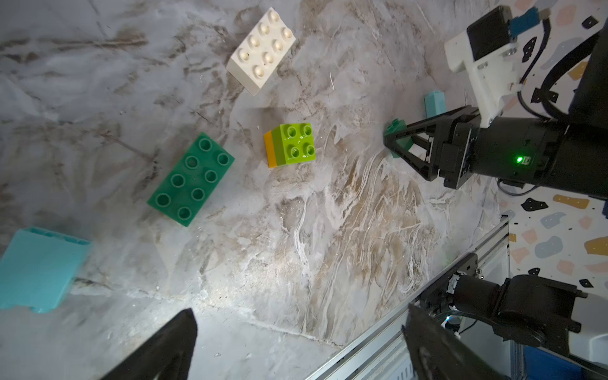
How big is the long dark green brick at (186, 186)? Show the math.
Actual size ≈ 6.3 cm
Opposite edges: (166, 215), (217, 144)
Apparent size = √((217 - 166)² + (215 - 144)²) = 87 px
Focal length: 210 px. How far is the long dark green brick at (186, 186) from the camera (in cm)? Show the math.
Distance from the camera = focal length · actual size / apparent size = 210 · 6.3 / 87 = 15.2 cm
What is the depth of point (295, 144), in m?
0.19
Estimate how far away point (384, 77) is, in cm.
29.9
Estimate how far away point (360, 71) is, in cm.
27.5
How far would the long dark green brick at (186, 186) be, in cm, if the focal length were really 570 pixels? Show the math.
Distance from the camera = focal length · actual size / apparent size = 570 · 6.3 / 87 = 41.3 cm
